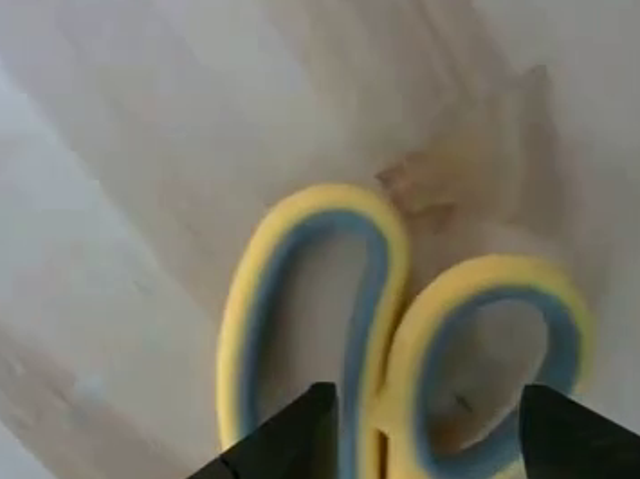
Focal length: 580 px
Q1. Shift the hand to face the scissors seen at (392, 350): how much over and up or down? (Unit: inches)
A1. Left 0.3 inches; up 0.0 inches.

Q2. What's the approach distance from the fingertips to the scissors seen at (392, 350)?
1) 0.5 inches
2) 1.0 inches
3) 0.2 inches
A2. 2) 1.0 inches

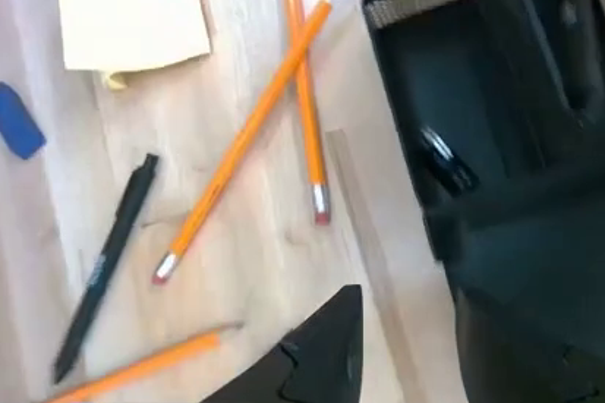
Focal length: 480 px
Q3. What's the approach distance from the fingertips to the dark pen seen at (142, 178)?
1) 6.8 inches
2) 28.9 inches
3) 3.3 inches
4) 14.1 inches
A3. 1) 6.8 inches

